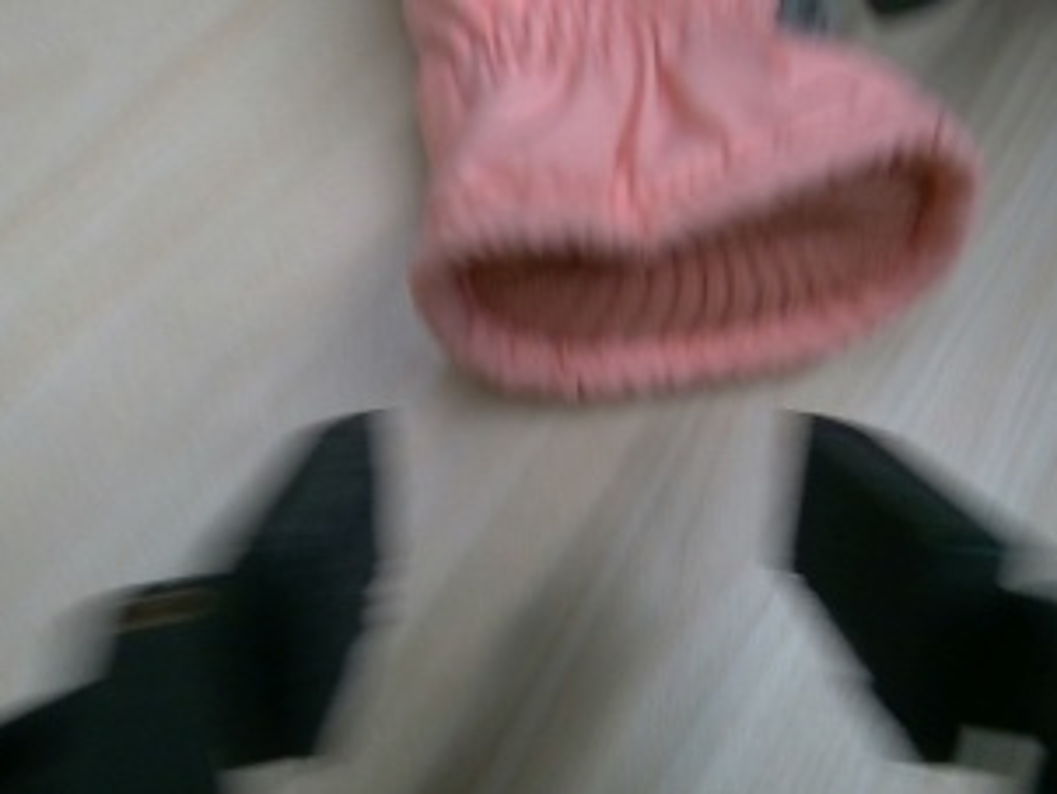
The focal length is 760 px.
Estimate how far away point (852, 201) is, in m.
0.14
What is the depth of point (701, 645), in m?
0.13
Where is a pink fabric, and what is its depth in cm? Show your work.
Location: (705, 183)
Edge pixels: (428, 199), (971, 199)
Apparent size = 971 − 428 = 543 px
Actual size ≈ 9.8 cm
Depth = focal length × actual size ÷ apparent size = 760 × 9.8 ÷ 543 = 13.7 cm
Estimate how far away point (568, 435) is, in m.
0.15
